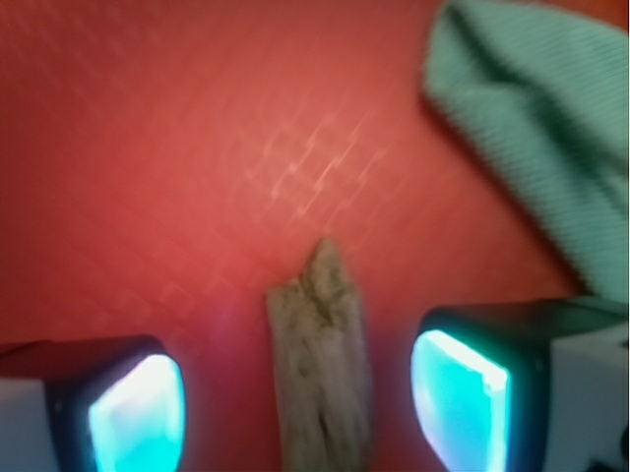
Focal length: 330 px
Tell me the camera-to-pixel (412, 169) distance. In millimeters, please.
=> 86
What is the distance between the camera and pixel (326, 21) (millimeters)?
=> 88
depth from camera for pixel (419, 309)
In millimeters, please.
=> 83
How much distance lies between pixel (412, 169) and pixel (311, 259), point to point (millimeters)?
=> 36
